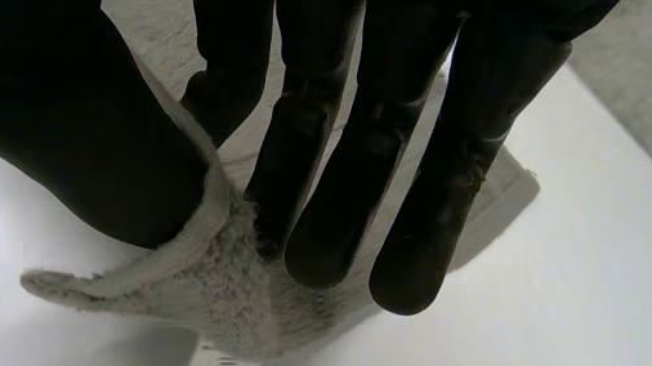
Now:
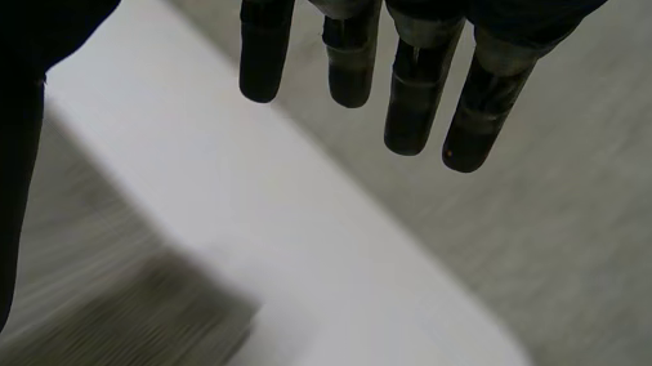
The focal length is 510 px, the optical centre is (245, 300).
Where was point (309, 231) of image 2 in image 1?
[594, 201]
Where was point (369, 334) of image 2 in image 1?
[645, 314]
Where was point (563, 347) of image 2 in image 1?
out of view
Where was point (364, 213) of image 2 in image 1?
out of view
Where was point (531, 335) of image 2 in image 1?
out of view
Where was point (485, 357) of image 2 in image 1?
out of view
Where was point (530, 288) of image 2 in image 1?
out of view
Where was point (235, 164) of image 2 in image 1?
[527, 125]
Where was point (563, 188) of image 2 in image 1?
out of view
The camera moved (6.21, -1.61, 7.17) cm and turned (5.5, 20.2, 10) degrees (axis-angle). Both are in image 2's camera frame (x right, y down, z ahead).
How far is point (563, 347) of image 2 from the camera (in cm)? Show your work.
In image 1: out of view, so can't triangulate
Estimated depth ~ 59.7 cm
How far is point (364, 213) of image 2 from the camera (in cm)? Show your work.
In image 1: out of view, so can't triangulate
Estimated depth ~ 57.0 cm
